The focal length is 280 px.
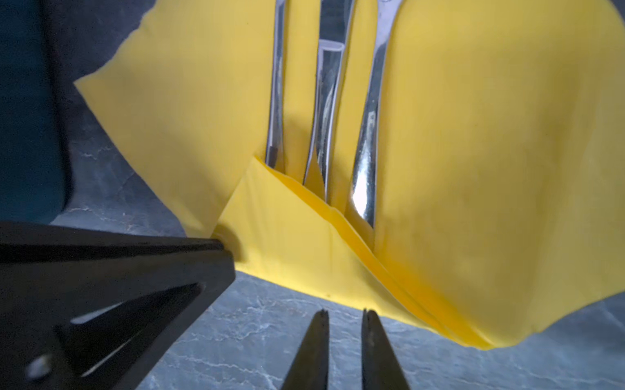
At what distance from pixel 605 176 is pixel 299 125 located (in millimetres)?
109

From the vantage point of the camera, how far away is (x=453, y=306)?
0.348 ft

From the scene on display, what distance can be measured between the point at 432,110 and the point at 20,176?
23.3 cm

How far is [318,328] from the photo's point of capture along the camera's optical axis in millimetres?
83

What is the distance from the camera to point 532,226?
89 mm

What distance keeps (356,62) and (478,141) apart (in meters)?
0.05

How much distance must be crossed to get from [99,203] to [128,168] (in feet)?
0.14

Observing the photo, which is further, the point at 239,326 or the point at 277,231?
the point at 239,326

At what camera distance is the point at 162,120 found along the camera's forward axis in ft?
0.52

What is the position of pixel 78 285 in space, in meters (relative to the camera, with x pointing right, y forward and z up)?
(-0.074, 0.101, -0.026)

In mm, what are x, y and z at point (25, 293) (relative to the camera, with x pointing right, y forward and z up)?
(-82, 93, -26)

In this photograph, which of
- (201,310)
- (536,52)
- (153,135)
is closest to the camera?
(536,52)

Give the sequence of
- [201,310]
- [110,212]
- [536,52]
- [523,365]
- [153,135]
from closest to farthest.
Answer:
[536,52] < [523,365] < [201,310] < [153,135] < [110,212]

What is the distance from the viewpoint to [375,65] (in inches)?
3.85

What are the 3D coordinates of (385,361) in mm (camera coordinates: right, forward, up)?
(19, 72, -39)

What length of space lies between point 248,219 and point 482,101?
108 mm

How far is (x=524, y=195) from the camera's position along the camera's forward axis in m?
0.09

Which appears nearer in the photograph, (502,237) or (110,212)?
(502,237)

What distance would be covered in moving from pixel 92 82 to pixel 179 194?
8.4 cm

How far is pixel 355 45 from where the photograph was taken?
10.0cm

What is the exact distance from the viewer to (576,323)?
0.09 m

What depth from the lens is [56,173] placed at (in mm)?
202

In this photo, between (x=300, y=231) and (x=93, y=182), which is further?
(x=93, y=182)
